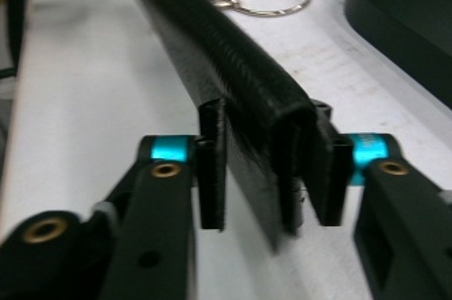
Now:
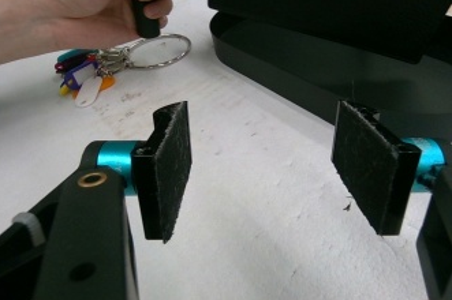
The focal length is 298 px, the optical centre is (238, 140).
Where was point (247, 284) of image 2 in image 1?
out of view
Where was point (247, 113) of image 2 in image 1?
[384, 109]
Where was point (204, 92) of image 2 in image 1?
[325, 63]
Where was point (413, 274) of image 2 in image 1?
out of view
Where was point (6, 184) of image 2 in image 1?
[84, 120]
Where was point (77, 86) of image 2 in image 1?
hidden
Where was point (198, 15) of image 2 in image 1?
out of view
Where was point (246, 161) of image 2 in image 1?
hidden
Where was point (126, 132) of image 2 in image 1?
hidden
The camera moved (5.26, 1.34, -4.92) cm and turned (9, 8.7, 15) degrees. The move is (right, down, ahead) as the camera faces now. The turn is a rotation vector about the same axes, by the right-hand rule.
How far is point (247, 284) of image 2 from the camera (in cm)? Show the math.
Same point in image 1: out of view, so can't triangulate
Estimated depth ≈ 15.4 cm
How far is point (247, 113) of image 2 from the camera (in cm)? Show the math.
Same point in image 1: (384, 109)
Lens distortion: small
Corrected for the turn = (384, 109) rotated by (-9, -8.7, -15) degrees = (324, 127)
Disparity in x = 324 − 247 = 77 px
Pixels from centre = 324 − 238 = 86 px
Depth = (focal length × move right − pixels from centre × move ahead) / disparity = (298 × 5.26 − 86 × (-4.92)) / 77 = (1567.48 − (-423.12)) / 77 = 1990.6 / 77 = 25.9 cm
